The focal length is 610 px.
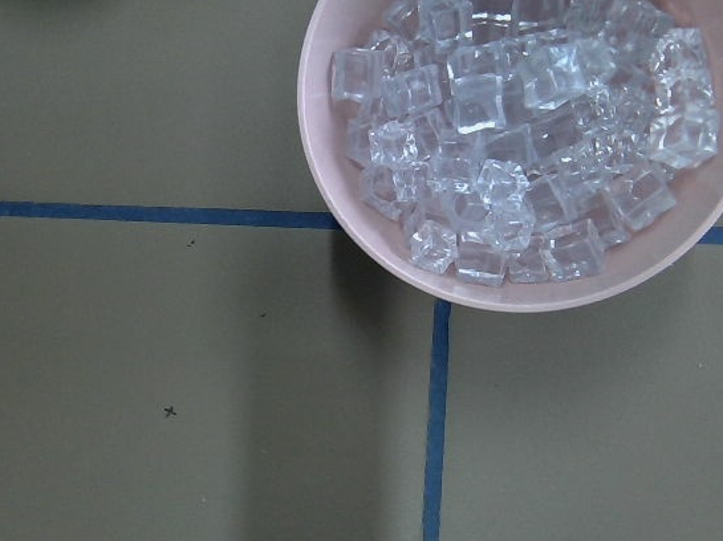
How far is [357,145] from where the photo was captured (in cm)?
32.4

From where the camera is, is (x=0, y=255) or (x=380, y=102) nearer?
(x=380, y=102)

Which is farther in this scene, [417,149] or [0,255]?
[0,255]

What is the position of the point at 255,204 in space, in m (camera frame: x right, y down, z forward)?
(-0.067, -0.041, 0.387)

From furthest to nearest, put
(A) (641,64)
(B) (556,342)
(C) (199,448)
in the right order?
(C) (199,448) → (B) (556,342) → (A) (641,64)

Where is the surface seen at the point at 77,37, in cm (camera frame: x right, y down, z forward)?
(-18.8, -15.4, 40.8)

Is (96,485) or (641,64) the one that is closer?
(641,64)

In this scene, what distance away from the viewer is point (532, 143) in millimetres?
304

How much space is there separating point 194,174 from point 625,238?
25.7 cm

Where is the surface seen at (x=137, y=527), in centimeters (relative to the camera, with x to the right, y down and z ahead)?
(-14.2, 16.3, 38.5)

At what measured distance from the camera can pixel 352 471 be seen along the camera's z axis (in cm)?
37.0

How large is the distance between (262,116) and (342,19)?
10.4cm

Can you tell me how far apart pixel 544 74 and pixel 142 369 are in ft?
0.959

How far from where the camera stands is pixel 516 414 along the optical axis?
360 mm

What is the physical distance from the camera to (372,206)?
12.76 inches

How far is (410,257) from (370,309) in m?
0.074

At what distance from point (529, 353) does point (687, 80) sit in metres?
0.165

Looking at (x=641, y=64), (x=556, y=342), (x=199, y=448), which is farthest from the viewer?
(x=199, y=448)

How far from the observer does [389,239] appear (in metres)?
0.314

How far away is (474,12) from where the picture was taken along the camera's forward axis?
313 millimetres

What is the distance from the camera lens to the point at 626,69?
30.0 centimetres

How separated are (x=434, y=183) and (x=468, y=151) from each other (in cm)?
2.3

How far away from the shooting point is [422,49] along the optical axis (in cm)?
32.0
